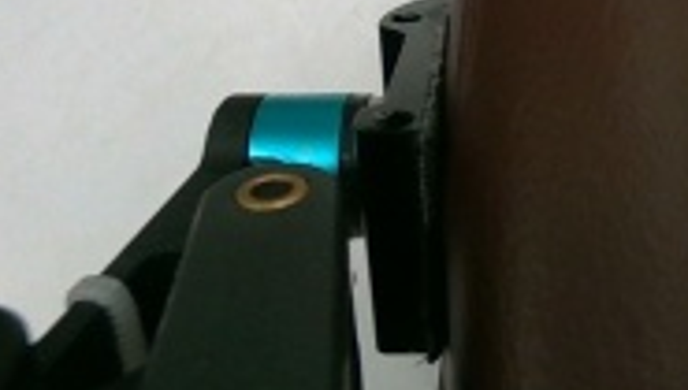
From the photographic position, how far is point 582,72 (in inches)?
2.69

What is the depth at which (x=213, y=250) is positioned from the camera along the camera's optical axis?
0.238 ft

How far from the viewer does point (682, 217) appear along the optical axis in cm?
6.3

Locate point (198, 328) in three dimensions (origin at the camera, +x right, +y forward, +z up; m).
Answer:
(-0.010, 0.064, -0.010)

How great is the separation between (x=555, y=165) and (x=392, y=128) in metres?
0.023

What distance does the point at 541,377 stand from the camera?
0.065 meters

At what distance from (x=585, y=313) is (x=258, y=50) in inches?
5.32

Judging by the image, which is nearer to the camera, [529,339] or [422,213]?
[529,339]

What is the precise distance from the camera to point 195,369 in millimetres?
61

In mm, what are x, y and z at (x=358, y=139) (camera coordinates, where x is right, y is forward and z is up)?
(2, 86, 6)

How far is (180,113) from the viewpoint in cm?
18.8

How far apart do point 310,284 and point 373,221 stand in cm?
2.4

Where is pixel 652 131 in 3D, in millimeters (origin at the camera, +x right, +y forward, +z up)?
(26, 65, 5)

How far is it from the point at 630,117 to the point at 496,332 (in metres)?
0.021

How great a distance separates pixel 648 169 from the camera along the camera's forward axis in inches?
2.54

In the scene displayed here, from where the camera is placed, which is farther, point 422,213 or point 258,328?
point 422,213

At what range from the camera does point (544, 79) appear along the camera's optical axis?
0.070 meters

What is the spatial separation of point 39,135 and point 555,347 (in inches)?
6.48

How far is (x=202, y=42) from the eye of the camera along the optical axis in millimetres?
195

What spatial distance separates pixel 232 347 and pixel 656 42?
4.2 centimetres
